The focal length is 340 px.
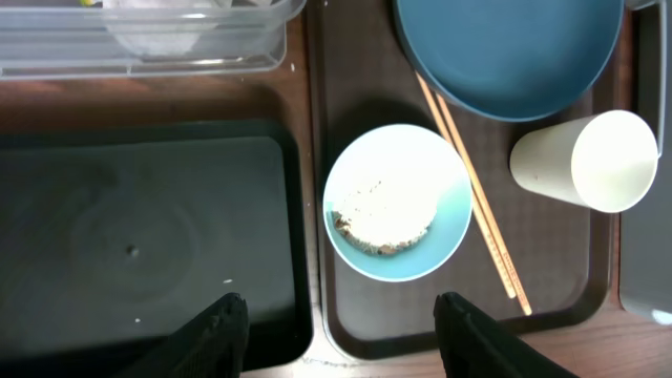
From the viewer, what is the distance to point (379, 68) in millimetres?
296

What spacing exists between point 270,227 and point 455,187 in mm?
156

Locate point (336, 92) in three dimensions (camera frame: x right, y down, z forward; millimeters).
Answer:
(-2, -82, 290)

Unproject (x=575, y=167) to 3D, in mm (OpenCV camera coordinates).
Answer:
(170, -16, 242)

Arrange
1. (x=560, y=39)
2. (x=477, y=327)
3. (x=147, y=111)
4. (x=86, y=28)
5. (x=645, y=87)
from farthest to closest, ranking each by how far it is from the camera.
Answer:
(x=645, y=87)
(x=560, y=39)
(x=147, y=111)
(x=86, y=28)
(x=477, y=327)

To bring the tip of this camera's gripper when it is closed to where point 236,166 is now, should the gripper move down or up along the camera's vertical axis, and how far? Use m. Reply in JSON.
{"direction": "up", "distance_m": 0.053}

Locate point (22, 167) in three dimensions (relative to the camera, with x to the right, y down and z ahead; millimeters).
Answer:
(-233, -16, 248)

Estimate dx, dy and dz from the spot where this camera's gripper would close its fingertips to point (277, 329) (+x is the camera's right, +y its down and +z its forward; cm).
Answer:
(-5.2, 8.7, 19.9)

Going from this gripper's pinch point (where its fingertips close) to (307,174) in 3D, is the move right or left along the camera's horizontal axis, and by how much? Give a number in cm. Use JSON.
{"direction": "left", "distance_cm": 2.6}

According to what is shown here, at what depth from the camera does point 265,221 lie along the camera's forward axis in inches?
11.24

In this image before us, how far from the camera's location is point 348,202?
0.284 m

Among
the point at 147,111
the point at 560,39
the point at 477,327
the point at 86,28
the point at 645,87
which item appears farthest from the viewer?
the point at 645,87

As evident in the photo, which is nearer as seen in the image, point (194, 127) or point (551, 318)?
point (194, 127)

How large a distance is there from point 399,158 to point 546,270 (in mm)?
203

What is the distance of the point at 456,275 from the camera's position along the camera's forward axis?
326mm

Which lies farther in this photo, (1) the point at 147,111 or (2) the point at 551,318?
(2) the point at 551,318

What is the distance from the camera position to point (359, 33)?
29.0 cm

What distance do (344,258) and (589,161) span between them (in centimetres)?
20.9

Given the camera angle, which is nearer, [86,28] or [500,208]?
[86,28]

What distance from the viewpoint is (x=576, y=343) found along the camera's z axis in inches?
14.30

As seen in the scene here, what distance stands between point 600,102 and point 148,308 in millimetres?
458

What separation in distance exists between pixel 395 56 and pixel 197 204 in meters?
0.209

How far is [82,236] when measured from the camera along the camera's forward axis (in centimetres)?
26.0

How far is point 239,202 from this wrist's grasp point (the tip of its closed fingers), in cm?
20.3

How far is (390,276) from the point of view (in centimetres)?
26.4

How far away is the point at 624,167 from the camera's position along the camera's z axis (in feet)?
0.847

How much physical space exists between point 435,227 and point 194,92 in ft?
0.745
